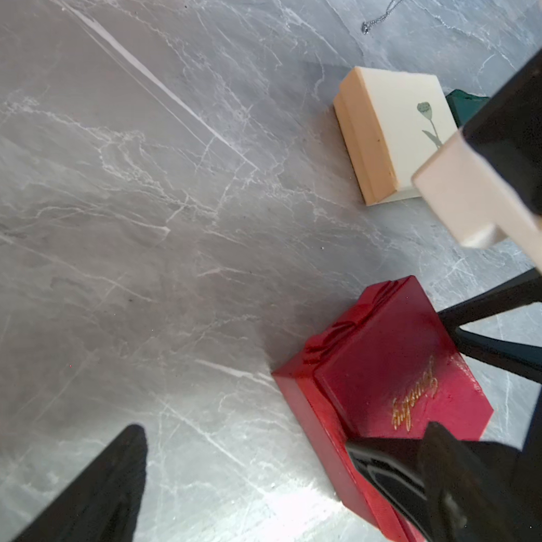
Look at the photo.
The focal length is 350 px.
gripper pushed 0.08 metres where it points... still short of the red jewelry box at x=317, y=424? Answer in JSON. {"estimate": false}
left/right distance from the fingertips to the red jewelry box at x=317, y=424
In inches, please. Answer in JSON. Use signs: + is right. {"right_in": 0.6}
